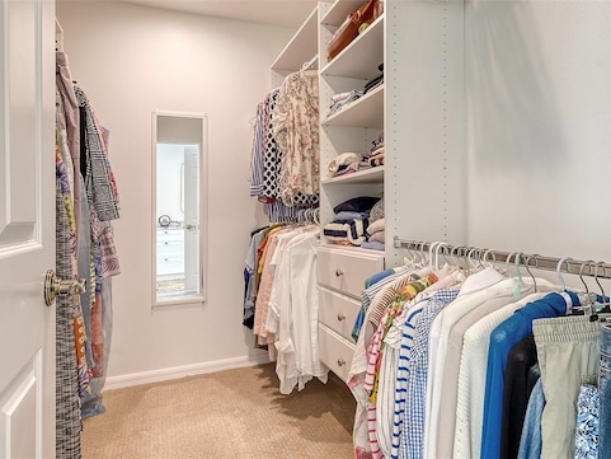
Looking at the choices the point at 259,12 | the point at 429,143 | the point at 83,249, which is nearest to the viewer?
the point at 429,143

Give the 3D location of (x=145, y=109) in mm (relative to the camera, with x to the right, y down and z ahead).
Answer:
(-1081, -811, 2979)

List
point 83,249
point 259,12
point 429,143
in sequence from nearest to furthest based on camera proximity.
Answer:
point 429,143 < point 83,249 < point 259,12

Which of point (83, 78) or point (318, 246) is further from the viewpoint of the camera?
point (83, 78)

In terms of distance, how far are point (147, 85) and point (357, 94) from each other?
5.58 ft

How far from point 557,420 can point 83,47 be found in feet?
10.5

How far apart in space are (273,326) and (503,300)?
5.13 feet

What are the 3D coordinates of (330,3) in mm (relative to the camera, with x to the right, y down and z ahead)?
(134, -1168, 2207)

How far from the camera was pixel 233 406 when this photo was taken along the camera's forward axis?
100 inches

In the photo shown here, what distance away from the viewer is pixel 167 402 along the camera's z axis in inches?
104

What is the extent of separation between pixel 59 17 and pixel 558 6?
9.26 ft

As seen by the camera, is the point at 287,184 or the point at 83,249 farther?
the point at 287,184

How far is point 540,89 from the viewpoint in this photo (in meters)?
1.34

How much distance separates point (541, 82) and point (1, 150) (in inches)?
56.3

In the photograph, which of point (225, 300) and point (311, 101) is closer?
point (311, 101)

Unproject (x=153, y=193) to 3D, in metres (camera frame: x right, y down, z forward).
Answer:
(-1.04, -0.24, 3.00)

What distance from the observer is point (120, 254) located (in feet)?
9.64

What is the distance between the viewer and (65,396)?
1.32 meters

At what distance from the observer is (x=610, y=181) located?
1.13 m

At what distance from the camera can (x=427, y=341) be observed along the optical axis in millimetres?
1003

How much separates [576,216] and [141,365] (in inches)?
110

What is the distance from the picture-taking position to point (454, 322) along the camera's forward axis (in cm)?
93

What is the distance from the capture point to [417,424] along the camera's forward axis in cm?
99
